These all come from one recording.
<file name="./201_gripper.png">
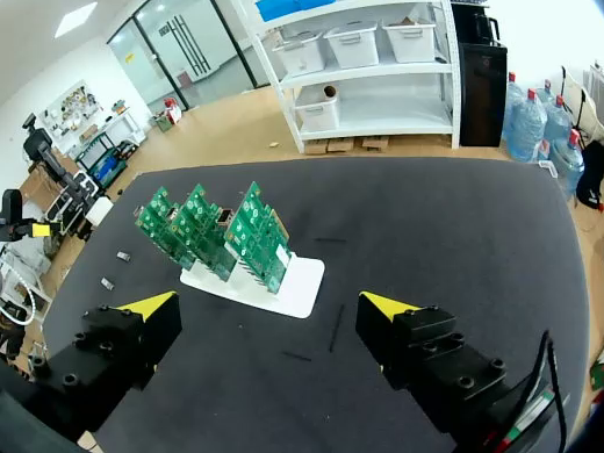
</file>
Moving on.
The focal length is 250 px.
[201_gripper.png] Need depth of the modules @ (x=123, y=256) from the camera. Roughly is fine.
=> It's about 46 centimeters away.
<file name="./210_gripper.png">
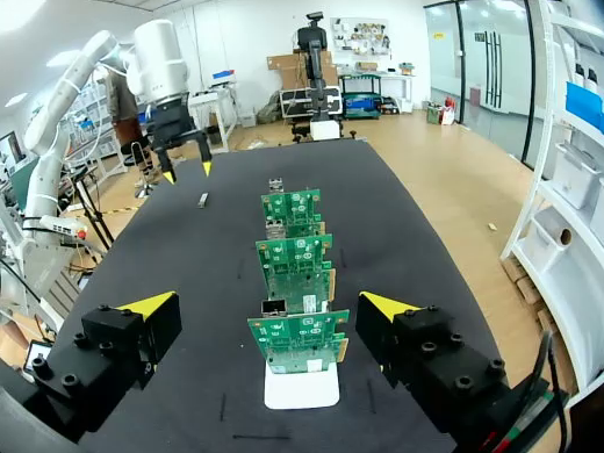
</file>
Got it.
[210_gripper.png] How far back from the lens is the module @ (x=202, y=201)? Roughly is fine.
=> 55 centimeters, roughly.
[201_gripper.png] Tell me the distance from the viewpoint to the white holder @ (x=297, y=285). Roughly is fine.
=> Its depth is about 30 centimeters.
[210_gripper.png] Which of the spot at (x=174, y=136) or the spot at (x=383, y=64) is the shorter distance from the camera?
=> The spot at (x=174, y=136), by the look of it.
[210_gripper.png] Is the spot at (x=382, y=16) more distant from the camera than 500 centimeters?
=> no
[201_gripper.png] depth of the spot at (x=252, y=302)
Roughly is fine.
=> Close to 31 centimeters.
